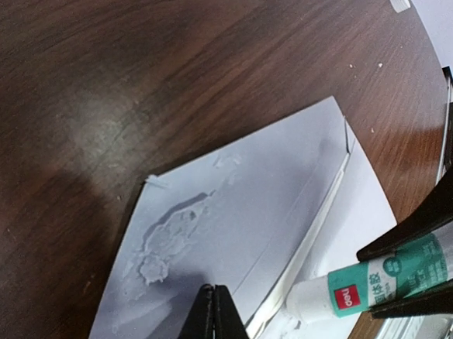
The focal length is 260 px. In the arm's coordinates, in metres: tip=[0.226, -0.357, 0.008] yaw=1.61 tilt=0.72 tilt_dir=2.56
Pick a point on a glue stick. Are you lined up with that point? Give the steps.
Glue stick: at (420, 265)
Spot straight below the gripper: (210, 293)
Gap right in the picture ≈ 0.059 m
Gap up in the picture ≈ 0.012 m
Picture right, in the arm's axes = (cos(yaw), sin(yaw)) = (cos(1.61), sin(1.61)) = (-0.039, 0.999)
Picture up, in the arm's axes = (-sin(yaw), cos(yaw)) = (-0.999, -0.039)
Move = gap right × picture right + gap up × picture up = 0.059 × (-0.039, 0.999) + 0.012 × (-0.999, -0.039) = (-0.014, 0.058) m
Goal = tip + move = (0.226, -0.357) + (-0.014, 0.058) = (0.212, -0.299) m
Distance to move = √((-0.014)² + 0.058²) = 0.060 m
Lined up (within 0.02 m)? 0.060 ≥ 0.02, so no
